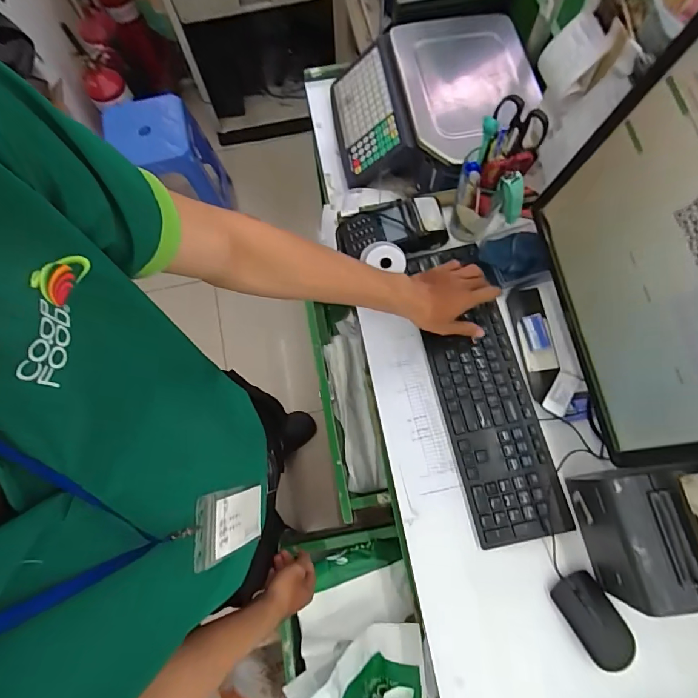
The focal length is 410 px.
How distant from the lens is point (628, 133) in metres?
0.441

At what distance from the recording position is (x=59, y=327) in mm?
237

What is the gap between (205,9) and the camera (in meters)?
1.422

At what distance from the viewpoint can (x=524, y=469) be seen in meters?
0.562

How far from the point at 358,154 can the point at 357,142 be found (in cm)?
2.5

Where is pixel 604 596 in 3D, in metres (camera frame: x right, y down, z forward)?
(0.323, 0.313, 0.521)

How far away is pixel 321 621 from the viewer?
0.679m

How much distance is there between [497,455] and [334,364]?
37.4cm

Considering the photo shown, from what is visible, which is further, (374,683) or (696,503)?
(374,683)

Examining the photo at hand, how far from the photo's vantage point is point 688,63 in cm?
37.5

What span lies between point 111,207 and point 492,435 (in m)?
0.521

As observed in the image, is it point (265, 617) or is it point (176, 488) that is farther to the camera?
point (265, 617)

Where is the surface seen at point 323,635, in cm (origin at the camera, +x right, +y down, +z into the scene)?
(-4.1, 47.1, 67.6)

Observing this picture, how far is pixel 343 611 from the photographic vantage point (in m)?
0.678

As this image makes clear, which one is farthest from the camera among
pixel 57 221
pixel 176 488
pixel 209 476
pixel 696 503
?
pixel 696 503

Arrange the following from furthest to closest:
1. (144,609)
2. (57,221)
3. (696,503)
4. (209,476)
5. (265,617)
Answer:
(265,617) → (696,503) → (209,476) → (144,609) → (57,221)

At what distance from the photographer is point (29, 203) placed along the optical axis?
0.210 m

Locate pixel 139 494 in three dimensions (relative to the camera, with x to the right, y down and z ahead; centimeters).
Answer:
(-15.4, 10.6, 30.1)

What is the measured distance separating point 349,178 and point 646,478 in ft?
2.439

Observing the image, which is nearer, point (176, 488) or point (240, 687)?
point (176, 488)

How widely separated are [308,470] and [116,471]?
48.56 inches

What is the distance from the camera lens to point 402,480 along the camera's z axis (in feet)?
1.921

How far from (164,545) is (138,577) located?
0.108ft
